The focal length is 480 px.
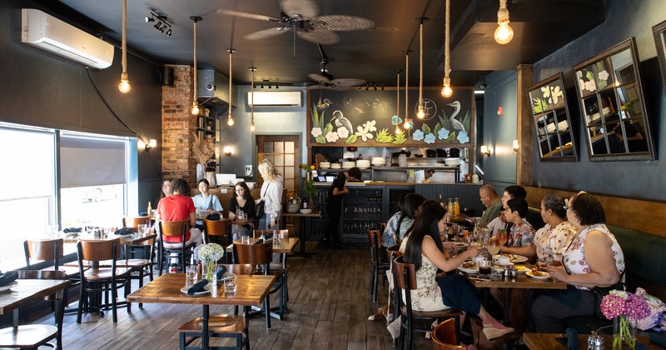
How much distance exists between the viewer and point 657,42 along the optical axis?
367cm

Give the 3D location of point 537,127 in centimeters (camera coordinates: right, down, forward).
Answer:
(290, -67, 677)

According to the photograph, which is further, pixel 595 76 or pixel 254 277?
pixel 595 76

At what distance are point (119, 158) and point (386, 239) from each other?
4731 millimetres

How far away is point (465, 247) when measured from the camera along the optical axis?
16.9 feet

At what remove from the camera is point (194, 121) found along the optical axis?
9398mm

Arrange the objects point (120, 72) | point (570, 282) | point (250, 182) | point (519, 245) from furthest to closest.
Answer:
point (250, 182) > point (120, 72) > point (519, 245) > point (570, 282)

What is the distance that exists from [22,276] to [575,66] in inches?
221

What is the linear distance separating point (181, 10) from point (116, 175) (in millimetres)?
3181

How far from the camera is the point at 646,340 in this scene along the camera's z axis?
2447mm

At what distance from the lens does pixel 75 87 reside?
6.44 metres

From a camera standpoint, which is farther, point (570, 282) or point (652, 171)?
point (652, 171)

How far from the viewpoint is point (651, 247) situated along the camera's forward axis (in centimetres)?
372

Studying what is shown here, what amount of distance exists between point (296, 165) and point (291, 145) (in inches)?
20.1

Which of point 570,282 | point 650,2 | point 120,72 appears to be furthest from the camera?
point 120,72

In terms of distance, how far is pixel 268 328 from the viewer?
15.9ft

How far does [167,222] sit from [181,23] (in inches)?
107

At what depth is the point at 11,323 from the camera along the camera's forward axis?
5043mm

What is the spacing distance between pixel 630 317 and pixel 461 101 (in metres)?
9.53

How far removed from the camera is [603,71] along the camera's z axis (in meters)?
4.66

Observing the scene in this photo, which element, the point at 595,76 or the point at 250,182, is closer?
the point at 595,76

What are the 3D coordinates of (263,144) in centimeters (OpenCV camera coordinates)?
(-172, -75, 1182)

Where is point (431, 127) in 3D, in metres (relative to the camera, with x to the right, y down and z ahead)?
(2.32, -1.10, 11.22)
